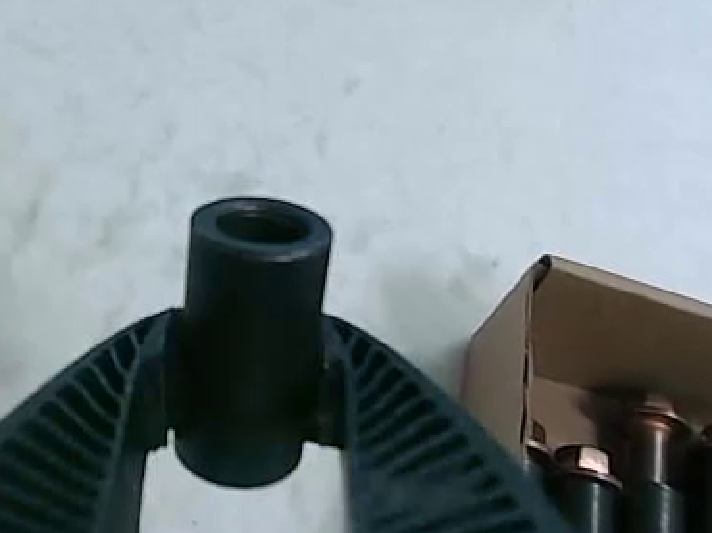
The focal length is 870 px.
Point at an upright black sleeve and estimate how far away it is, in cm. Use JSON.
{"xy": [258, 285], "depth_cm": 12.0}
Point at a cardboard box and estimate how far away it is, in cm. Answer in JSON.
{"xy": [653, 322], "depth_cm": 23.0}
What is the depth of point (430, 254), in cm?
28.1
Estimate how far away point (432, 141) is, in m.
0.311
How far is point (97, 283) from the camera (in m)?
0.250
